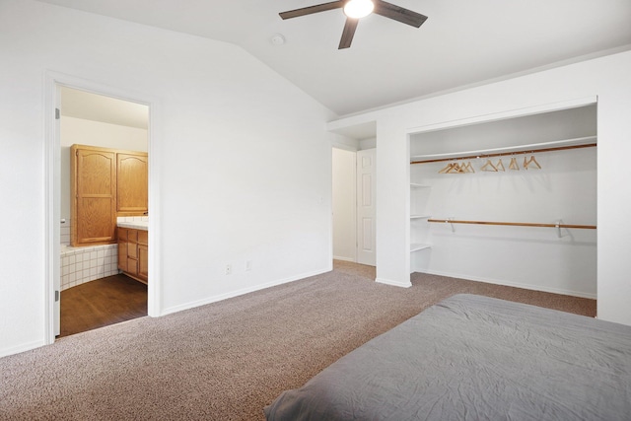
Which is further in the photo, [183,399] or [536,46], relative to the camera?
[536,46]

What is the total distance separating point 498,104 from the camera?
3336 millimetres

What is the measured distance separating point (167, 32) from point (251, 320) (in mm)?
2989

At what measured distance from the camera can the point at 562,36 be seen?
2836mm

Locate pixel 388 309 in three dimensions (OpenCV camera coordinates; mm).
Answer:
(775, 1040, 3244)

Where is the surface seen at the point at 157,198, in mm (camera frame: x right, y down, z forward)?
(-1551, -116, 3014)

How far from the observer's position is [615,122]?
273 cm

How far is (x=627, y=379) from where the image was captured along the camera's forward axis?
1052 millimetres

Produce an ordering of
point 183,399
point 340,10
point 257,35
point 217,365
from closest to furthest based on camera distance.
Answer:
point 183,399
point 217,365
point 340,10
point 257,35

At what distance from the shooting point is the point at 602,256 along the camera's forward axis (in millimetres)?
2777

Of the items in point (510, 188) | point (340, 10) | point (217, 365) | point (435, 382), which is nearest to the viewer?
point (435, 382)

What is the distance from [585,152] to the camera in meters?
3.58

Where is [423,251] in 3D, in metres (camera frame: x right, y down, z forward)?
(1.74, 0.67, 4.95)

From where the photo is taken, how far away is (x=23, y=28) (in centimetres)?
231

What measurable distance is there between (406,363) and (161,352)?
1963 millimetres

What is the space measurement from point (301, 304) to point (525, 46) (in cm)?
347

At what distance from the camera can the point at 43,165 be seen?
2393 mm

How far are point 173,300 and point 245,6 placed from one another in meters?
2.97

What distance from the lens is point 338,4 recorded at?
2234 millimetres

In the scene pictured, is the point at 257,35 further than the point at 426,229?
No

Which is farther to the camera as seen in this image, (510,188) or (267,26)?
(510,188)

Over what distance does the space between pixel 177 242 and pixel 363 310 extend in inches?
81.2

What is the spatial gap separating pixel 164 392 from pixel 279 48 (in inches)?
139
